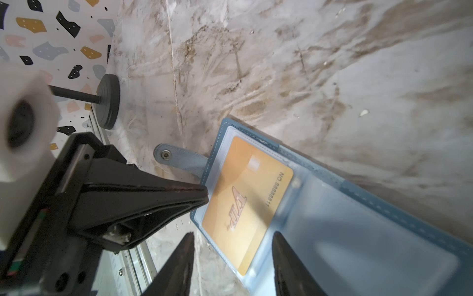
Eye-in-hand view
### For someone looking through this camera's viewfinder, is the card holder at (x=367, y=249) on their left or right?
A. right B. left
A

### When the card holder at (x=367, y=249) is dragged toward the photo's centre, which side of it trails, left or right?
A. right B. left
A

